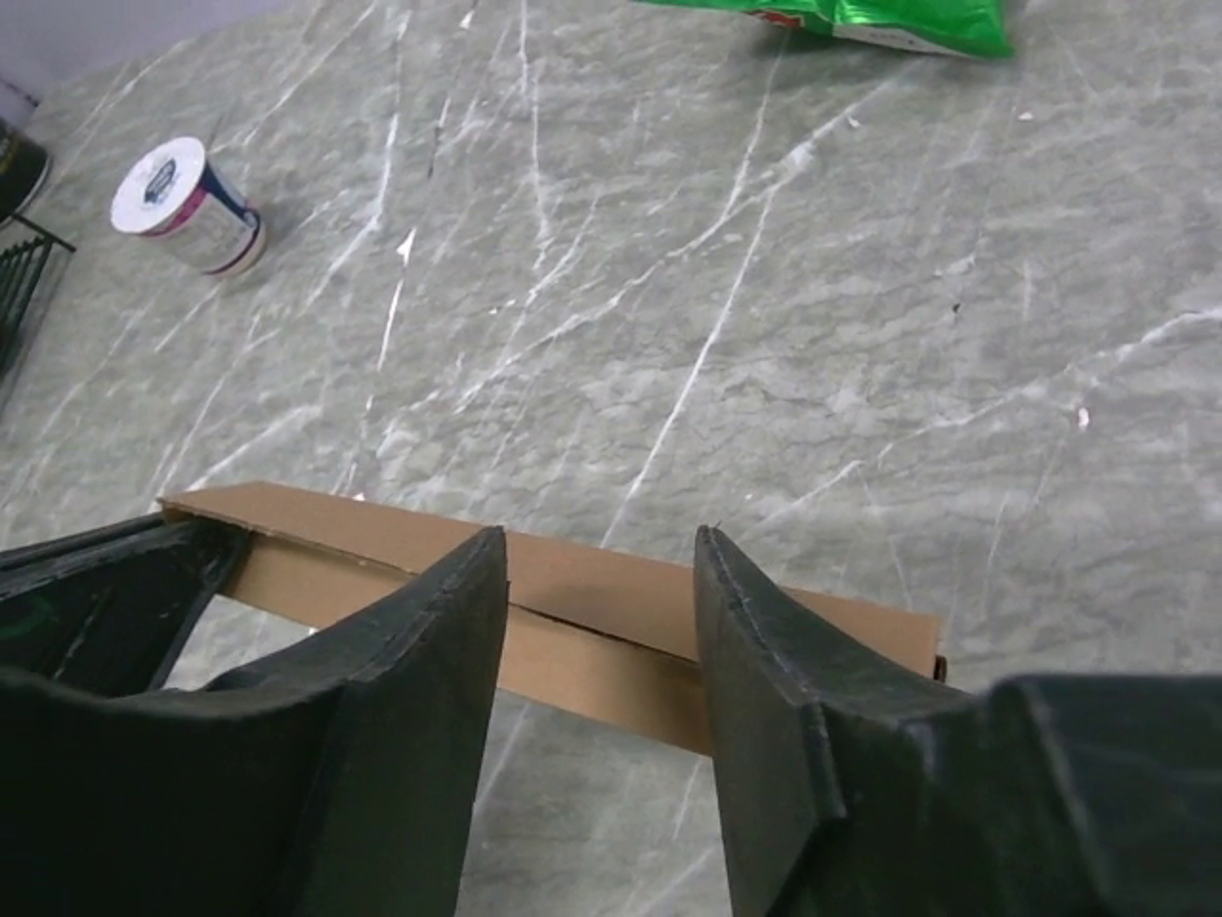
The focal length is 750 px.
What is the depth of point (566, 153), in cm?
43.5
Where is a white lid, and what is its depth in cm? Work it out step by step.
Position in the image: (163, 180)
Endpoints: (115, 228), (201, 141)
Size in the image = √((201 - 115)² + (228 - 141)²) = 122 px
Actual size ≈ 7.5 cm
Distance from the camera = focal length · actual size / size in the image = 750 · 7.5 / 122 = 46.1 cm
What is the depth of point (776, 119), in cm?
38.9
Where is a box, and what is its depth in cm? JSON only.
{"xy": [600, 635], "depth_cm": 16.5}
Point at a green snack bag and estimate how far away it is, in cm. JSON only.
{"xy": [930, 27], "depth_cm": 33.9}
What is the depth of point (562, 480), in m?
0.35
